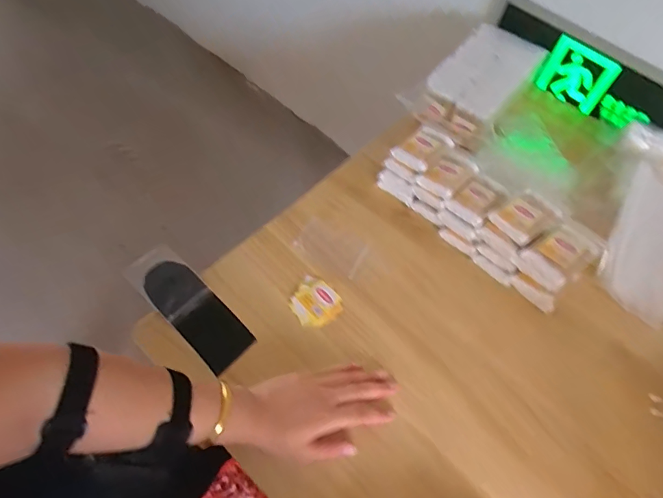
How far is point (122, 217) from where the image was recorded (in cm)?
116.6

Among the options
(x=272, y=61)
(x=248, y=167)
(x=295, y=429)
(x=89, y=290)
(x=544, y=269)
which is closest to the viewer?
(x=295, y=429)

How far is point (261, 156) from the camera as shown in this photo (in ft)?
3.811

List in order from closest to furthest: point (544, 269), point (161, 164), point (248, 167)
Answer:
point (544, 269), point (161, 164), point (248, 167)

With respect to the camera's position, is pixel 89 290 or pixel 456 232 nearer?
pixel 456 232

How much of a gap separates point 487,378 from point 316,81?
74.2 cm

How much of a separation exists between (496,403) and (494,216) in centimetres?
24.9

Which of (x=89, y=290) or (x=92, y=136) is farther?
(x=89, y=290)

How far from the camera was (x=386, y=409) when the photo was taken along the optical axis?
0.507 metres

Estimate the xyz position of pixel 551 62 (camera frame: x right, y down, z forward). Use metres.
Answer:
(0.371, -0.316, 0.761)

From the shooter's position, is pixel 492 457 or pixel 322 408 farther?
pixel 492 457

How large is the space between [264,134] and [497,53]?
0.592m

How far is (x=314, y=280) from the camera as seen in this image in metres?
0.597

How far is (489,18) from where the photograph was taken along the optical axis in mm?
760

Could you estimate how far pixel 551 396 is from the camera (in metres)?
0.593

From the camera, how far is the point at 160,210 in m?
1.175

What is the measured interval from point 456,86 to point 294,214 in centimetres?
33.5

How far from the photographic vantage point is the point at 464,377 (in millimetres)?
609

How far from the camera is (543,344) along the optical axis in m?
0.617

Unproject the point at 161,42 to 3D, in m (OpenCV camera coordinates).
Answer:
(-0.281, -0.340, 0.743)

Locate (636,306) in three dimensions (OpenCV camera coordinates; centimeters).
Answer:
(39.2, 7.3, 57.7)

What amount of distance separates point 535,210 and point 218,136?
73.6cm

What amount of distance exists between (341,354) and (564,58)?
0.607 m
